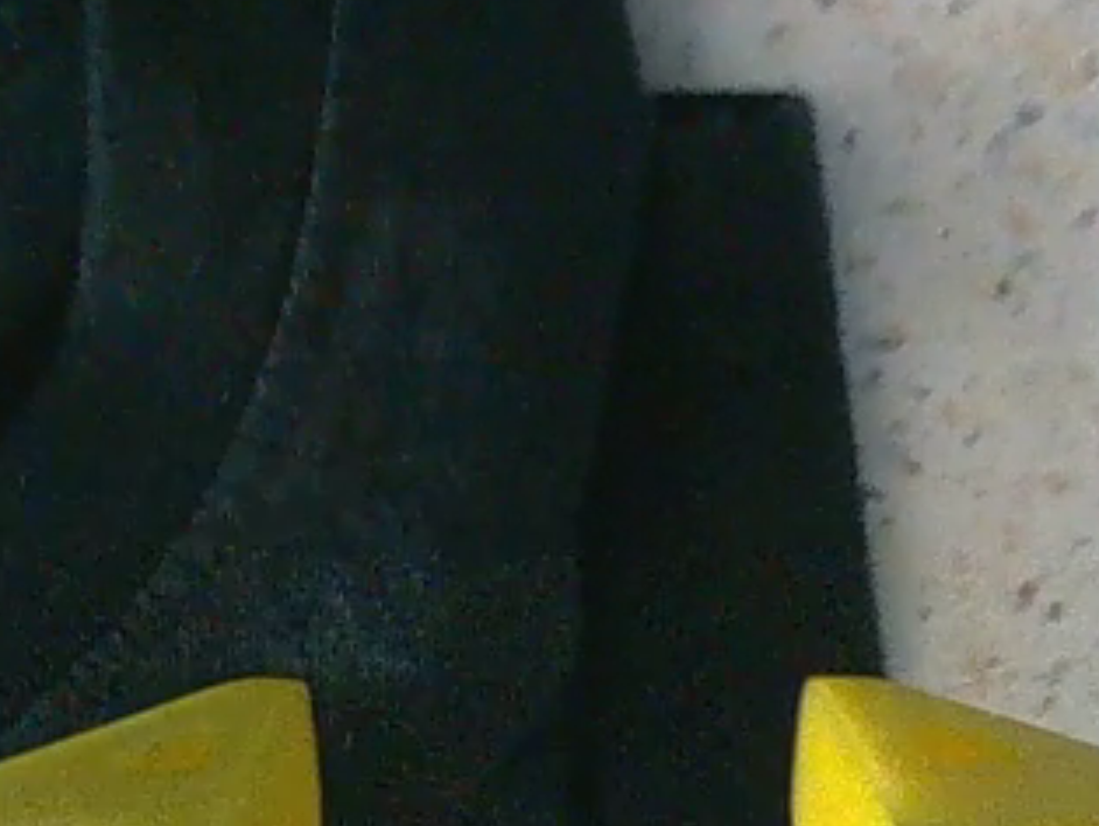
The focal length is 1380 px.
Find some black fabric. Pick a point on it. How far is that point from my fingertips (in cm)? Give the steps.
Where the fingertips would meet: pixel (554, 747), depth: about 9.3 cm
Black fabric: pixel (726, 572), depth: about 13.3 cm
Forward = object depth - fingertip depth = 13.3 - 9.3 = 4.0 cm
Right of the fingertips: about 1.7 cm
Down from the fingertips: about -0.2 cm
Straight-line distance = sqrt(forward^2 + right^2 + down^2) = sqrt(4.0^2 + 1.7^2 + (-0.2)^2) = 4.4 cm
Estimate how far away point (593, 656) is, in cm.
13.3
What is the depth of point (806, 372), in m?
0.134
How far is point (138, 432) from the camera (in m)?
0.125
